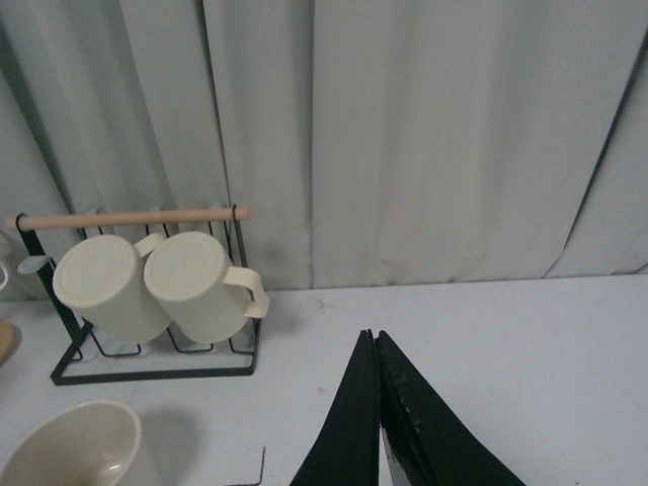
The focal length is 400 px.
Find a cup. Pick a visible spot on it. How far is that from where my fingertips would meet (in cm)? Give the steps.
Where the fingertips would meet: at (356, 338), depth ≈ 10.0 cm
Cup: at (192, 278), depth ≈ 35.8 cm
Forward = object depth - fingertip depth = 35.8 - 10.0 = 25.8 cm
Right of the fingertips ≈ -12.5 cm
Down from the fingertips ≈ 0.5 cm
Total distance = √(forward² + right² + down²) = √(25.8² + (-12.5)² + 0.5²) = 28.7 cm
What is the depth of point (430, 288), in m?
0.586
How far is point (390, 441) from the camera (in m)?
0.082
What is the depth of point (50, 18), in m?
0.353
